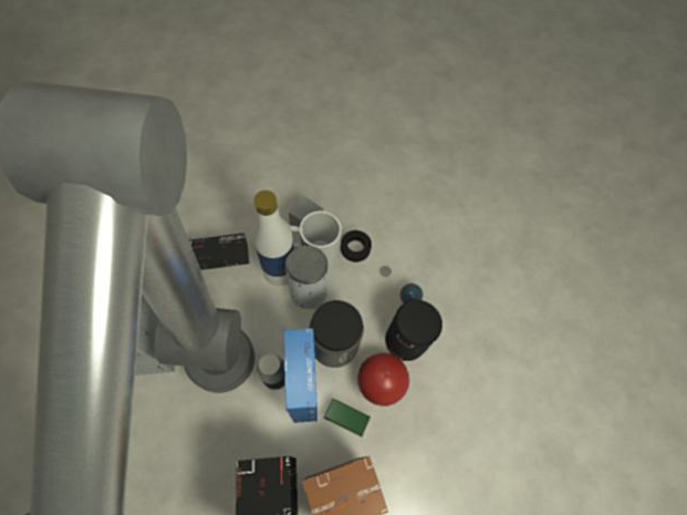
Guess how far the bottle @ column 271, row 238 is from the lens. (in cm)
around 63.7 cm
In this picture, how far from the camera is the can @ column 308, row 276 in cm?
around 65.7 cm
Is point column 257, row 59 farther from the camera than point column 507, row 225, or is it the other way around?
point column 257, row 59
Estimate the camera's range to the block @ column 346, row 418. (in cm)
around 66.1 cm
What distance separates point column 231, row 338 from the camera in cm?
around 57.3 cm
